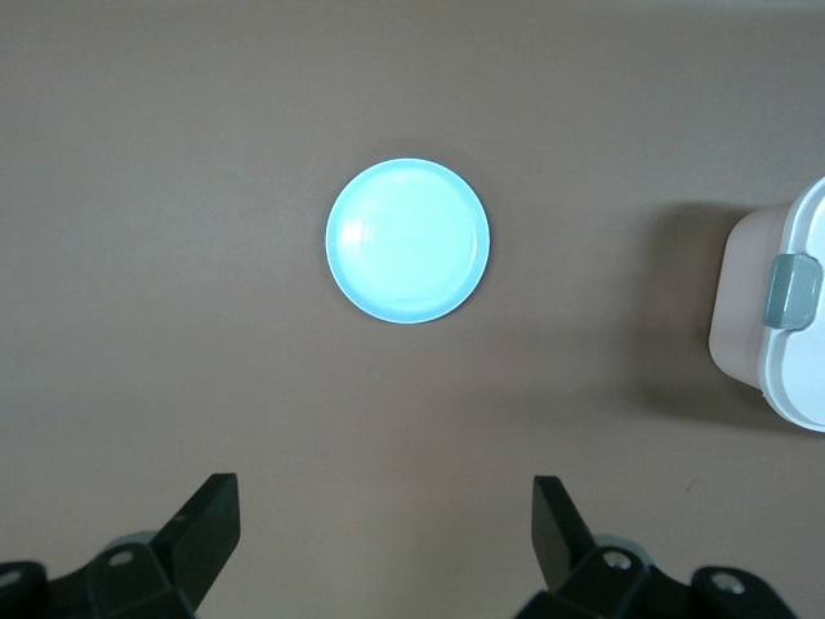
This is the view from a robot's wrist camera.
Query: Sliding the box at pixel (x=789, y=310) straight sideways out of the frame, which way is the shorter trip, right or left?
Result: right
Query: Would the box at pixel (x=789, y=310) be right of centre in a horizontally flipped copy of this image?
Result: no
